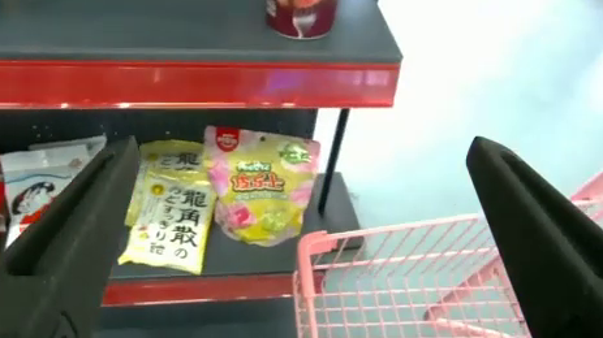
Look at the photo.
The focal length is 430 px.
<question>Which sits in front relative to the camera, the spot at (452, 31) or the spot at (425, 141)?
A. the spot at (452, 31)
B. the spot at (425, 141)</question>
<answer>B.</answer>
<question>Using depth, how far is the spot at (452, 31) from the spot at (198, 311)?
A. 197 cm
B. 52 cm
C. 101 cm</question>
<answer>A.</answer>
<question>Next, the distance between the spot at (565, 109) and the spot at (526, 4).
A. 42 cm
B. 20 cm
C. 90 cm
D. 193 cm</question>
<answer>C.</answer>
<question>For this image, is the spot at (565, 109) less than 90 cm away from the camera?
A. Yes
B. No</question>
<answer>B.</answer>
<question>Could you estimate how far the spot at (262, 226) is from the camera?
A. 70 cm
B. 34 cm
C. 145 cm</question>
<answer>A.</answer>
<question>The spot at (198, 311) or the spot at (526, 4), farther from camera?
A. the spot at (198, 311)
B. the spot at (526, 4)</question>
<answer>B.</answer>
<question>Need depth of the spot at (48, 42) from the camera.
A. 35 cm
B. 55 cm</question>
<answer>A.</answer>
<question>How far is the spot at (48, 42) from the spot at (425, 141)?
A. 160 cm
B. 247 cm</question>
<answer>A.</answer>
